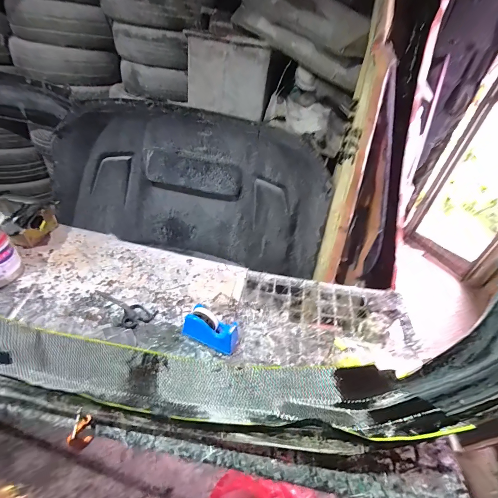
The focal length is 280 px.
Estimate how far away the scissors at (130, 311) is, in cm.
92.8
